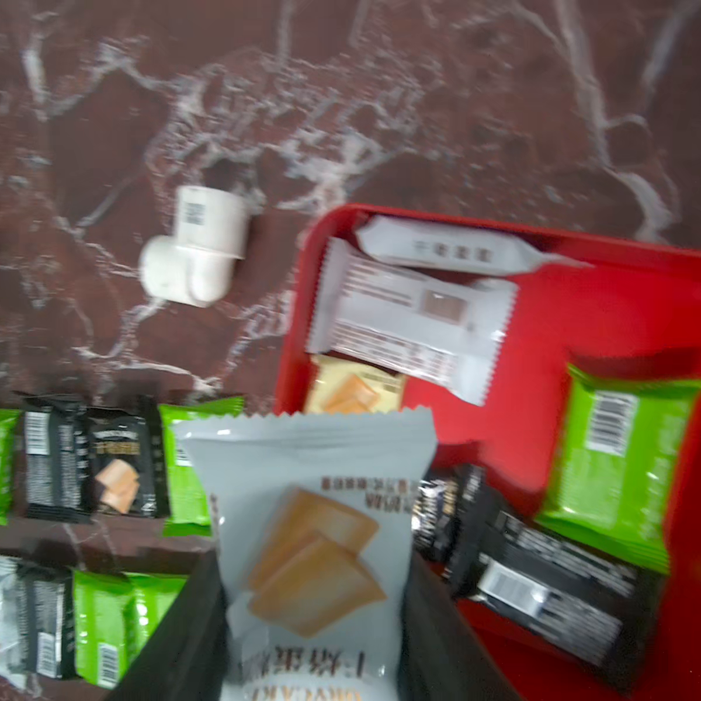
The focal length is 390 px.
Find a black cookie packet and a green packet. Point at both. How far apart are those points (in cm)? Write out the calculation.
Black cookie packet: pixel (125, 431), depth ≈ 24.2 cm
Green packet: pixel (604, 507), depth ≈ 17.8 cm
Difference across the image ≈ 24.7 cm
Depth difference = 24.2 − 17.8 = 6.4 cm
Straight-line distance = √(difference across the image² + depth difference²) = √(24.7² + 6.4²) = 25.5 cm
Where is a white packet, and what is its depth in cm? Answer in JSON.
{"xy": [401, 319], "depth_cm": 19.4}
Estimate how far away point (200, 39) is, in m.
0.23
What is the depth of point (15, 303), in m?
0.28
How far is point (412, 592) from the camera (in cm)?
7.8
